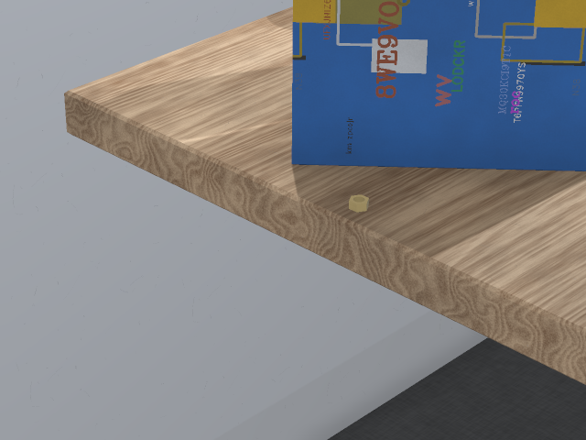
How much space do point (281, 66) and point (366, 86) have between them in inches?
6.07

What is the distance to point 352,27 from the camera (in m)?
0.839

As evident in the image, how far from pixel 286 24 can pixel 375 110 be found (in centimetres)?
21.8

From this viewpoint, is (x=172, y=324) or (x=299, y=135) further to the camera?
(x=172, y=324)

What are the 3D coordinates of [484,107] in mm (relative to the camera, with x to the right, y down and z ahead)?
(104, -61, 859)

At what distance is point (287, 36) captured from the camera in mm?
1044

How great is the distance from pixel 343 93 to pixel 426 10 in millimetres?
65

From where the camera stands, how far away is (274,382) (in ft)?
5.505

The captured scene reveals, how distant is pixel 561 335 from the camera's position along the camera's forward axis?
0.746 m

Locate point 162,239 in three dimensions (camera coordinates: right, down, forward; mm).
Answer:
(-121, 18, 1471)

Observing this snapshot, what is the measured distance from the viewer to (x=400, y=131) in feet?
2.848

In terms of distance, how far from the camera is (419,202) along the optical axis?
844 mm

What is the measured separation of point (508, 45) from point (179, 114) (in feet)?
0.683

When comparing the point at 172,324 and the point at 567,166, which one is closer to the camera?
the point at 567,166

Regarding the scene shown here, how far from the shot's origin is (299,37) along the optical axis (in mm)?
843

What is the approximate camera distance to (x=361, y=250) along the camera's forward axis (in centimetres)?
82.5

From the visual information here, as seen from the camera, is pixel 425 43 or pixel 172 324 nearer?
pixel 425 43

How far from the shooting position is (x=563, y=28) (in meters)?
0.835

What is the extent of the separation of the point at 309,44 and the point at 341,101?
0.037 metres

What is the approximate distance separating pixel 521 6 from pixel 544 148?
0.085 meters

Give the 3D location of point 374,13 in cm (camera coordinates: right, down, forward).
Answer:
(4.3, -10.9, 83.5)
